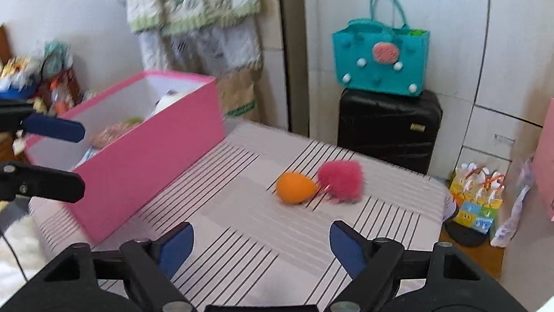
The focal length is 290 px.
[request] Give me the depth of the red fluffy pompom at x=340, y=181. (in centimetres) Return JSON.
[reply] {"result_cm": 34.2}
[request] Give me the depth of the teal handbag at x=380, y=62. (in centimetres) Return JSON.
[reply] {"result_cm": 78.9}
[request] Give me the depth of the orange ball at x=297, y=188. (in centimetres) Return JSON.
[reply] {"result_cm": 34.7}
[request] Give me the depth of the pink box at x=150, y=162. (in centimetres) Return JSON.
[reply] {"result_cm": 37.0}
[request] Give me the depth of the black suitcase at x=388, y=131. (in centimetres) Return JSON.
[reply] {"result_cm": 87.2}
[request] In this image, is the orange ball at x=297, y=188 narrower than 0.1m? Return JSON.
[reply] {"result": true}
